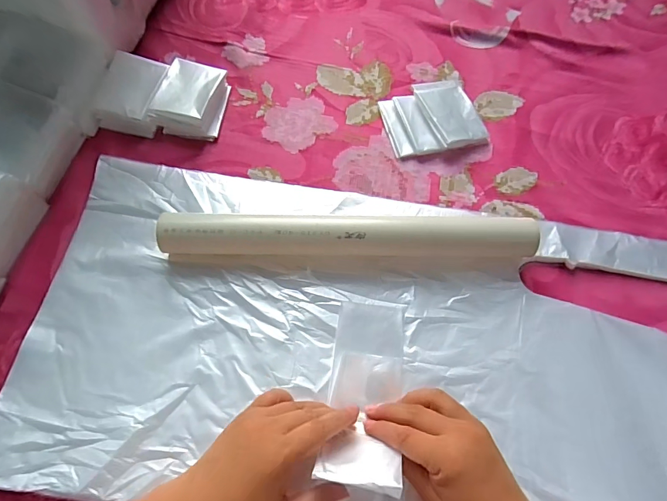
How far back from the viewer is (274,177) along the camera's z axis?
441mm

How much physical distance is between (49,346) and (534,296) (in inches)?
17.96

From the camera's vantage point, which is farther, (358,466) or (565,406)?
(565,406)

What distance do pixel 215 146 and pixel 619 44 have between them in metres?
0.552

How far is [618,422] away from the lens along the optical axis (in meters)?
0.343

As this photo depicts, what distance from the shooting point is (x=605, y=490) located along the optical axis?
32.3 centimetres

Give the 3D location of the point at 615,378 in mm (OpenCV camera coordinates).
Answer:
(256, 116, 357)

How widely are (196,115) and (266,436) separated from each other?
0.338m

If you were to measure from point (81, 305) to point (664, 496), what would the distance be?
52.9 centimetres

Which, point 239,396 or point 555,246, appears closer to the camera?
point 239,396

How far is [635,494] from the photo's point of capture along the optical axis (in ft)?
1.050

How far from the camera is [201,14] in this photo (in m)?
0.536

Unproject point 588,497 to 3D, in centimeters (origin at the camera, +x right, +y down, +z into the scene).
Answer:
(20.7, 20.1, 32.0)

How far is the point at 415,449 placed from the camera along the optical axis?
288 mm

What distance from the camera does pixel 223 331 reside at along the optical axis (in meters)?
0.366

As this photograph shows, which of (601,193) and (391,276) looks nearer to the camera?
(391,276)

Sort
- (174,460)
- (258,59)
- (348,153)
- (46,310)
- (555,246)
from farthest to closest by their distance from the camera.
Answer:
1. (258,59)
2. (348,153)
3. (555,246)
4. (46,310)
5. (174,460)

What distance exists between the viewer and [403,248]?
1.259 ft

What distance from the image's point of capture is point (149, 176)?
0.426 metres

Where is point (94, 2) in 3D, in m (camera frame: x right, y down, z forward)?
(-0.253, -0.262, 0.415)

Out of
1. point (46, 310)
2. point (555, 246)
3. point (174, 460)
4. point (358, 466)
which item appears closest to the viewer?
point (358, 466)

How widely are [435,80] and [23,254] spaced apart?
0.504 metres

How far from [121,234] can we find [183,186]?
7.9 cm
